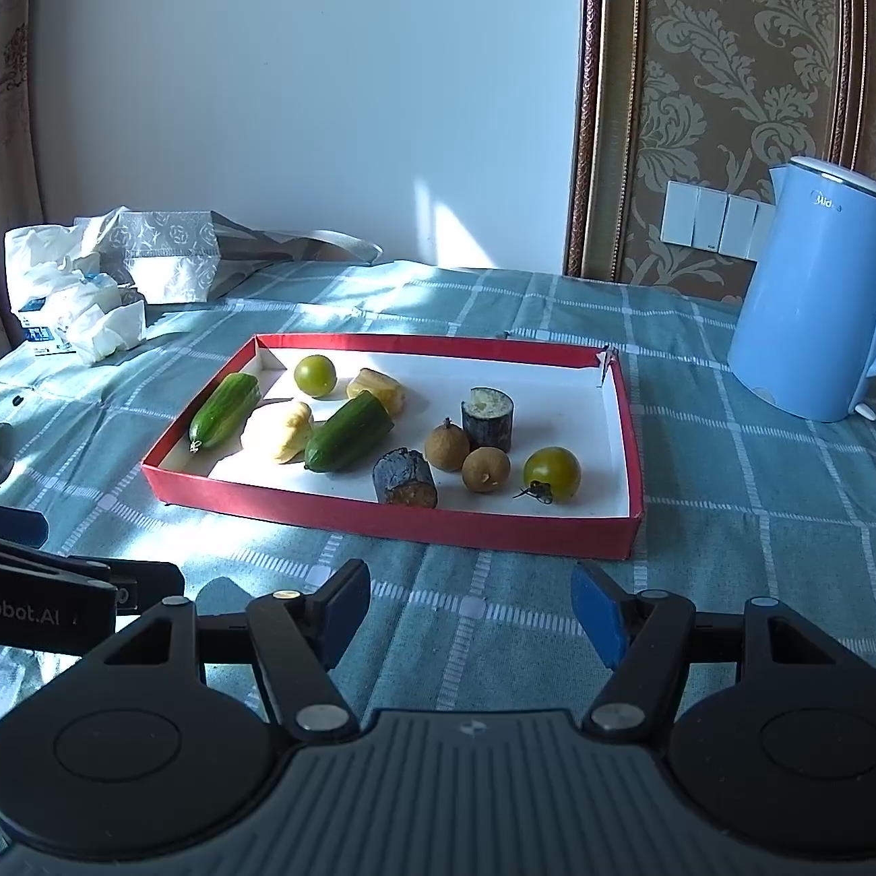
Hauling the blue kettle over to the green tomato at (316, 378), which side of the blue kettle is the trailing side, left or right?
Right.

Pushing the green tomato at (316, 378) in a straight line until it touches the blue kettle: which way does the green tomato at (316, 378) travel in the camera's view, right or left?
Right.

